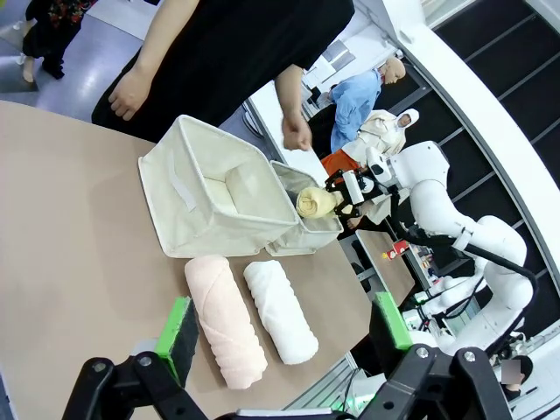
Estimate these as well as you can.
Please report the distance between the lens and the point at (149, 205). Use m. 0.526 metres
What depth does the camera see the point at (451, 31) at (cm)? 341.0 centimetres
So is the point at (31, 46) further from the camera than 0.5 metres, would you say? yes
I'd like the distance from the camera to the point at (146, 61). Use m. 0.552 metres
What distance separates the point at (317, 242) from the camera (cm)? 88.3 centimetres
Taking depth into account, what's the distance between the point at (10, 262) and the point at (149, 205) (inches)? 10.9 inches
